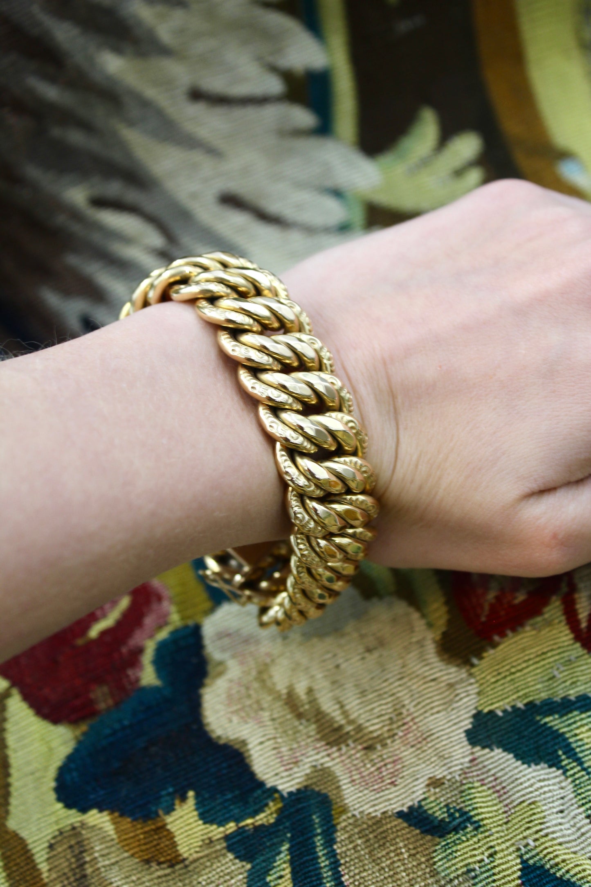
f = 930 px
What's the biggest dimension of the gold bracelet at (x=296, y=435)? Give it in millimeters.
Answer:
Approx. 63 mm
